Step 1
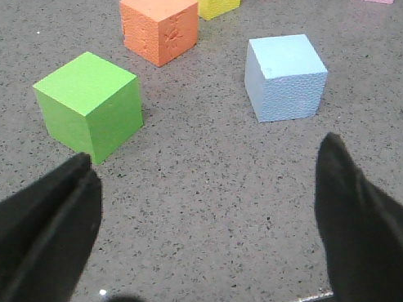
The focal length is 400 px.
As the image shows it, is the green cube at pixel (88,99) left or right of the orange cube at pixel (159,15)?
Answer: Left.
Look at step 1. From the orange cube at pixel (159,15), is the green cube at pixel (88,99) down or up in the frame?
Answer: Down.
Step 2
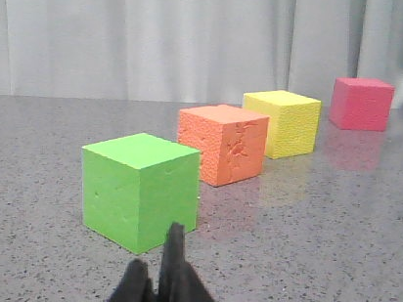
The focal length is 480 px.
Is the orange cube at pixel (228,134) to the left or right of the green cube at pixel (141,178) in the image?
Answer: Right.
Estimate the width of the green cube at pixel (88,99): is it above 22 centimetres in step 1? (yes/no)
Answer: No.
